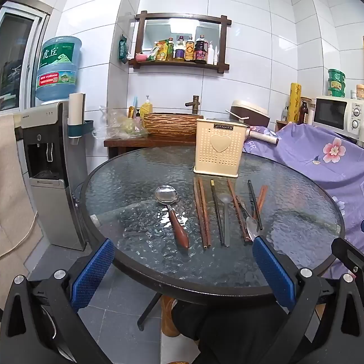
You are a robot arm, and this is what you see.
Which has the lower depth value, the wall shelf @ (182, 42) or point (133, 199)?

Point (133, 199)

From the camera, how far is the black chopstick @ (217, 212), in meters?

0.320 m

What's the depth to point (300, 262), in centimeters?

19.8 cm

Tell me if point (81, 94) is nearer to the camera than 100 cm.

Yes

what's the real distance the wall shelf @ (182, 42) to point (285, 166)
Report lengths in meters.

1.140 m

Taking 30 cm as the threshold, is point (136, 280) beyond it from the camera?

No

